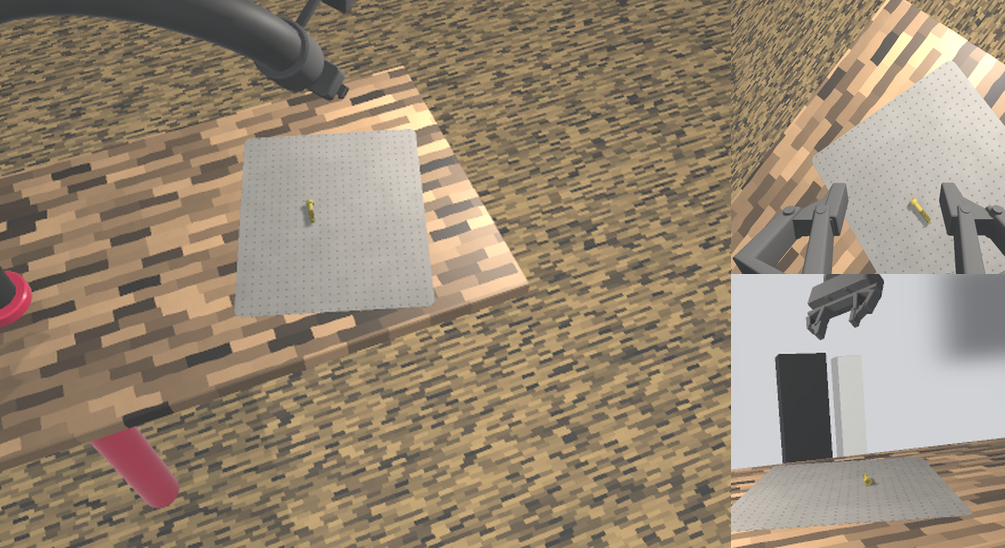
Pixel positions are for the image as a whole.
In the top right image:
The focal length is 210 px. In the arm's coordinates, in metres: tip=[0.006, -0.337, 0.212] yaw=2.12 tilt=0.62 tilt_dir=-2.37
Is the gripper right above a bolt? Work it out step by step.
Bolt: at (920, 210)
Spot straight below the gripper: (915, 168)
Offset right in the image ≈ 0.007 m
Offset up in the image ≈ -0.063 m
Image right, in the arm's axes = (cos(yaw), sin(yaw)) = (cos(2.12), sin(2.12)) = (-0.522, 0.853)
Image up, in the arm's axes = (-sin(yaw), cos(yaw)) = (-0.853, -0.522)
Move = offset right × image right + offset up × image up = 0.007 × (-0.522, 0.853) + (-0.063) × (-0.853, -0.522) = (0.050, 0.039) m
New position = tip + move = (0.006, -0.337) + (0.050, 0.039) = (0.056, -0.298) m
Distance to move = √(0.050² + 0.039²) = 0.063 m
Lined up (within 0.02 m)? 0.063 ≥ 0.02, so no
